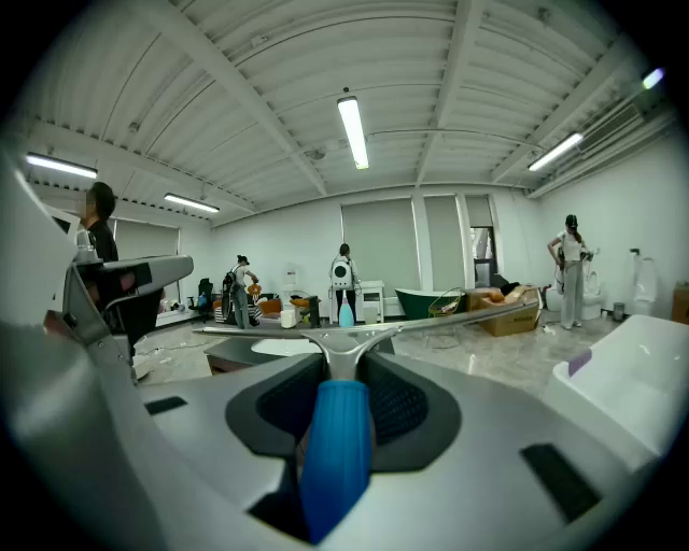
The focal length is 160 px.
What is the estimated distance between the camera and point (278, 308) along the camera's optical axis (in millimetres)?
3540

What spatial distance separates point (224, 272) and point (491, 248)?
268.18 inches

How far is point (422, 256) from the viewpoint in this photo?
3007 millimetres

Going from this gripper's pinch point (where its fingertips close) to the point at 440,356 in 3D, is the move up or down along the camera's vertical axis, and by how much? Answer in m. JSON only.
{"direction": "down", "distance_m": 0.897}

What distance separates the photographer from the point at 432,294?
2588 millimetres

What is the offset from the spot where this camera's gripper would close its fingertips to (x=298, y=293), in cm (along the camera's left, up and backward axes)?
(96.4, -37.9, -333.3)

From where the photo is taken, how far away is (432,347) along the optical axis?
1828mm

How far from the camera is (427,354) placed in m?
1.676

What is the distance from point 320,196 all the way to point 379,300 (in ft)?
7.929

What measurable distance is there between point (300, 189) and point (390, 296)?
116.22 inches

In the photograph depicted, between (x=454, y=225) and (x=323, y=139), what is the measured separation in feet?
9.490

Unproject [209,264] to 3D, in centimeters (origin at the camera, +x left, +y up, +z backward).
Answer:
(400.1, 27.5, -404.3)

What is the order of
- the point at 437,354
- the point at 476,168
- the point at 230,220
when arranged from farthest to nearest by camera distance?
the point at 230,220 → the point at 476,168 → the point at 437,354

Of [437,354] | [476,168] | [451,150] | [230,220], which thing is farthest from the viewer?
[230,220]

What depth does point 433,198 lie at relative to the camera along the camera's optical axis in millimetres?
2965

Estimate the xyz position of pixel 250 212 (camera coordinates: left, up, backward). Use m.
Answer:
(2.324, 1.521, -3.595)

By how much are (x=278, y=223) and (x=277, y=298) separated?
1.802m

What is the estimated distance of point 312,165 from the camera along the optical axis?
2364 millimetres

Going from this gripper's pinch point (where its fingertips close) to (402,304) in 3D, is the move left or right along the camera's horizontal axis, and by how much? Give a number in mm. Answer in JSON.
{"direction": "right", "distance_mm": 1035}

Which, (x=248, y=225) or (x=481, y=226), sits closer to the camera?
(x=481, y=226)

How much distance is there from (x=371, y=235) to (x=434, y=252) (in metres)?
1.324

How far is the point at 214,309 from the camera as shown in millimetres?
3330

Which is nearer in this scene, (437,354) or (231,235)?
(437,354)

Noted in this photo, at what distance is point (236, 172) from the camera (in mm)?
2193

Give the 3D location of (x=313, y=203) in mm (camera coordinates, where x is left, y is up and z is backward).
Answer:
(669, 1568, -3467)

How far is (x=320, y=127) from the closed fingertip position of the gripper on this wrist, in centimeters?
239.0
